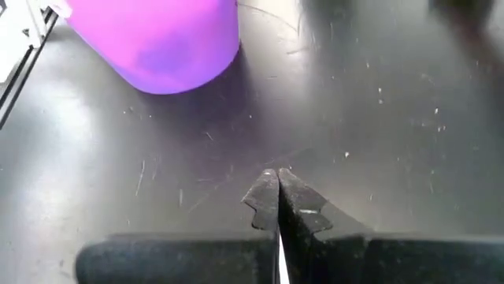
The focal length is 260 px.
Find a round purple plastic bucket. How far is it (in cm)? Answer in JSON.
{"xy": [167, 42], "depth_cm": 16.1}
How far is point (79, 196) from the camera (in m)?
0.17
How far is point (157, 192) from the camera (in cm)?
16.5
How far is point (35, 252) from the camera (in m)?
0.16
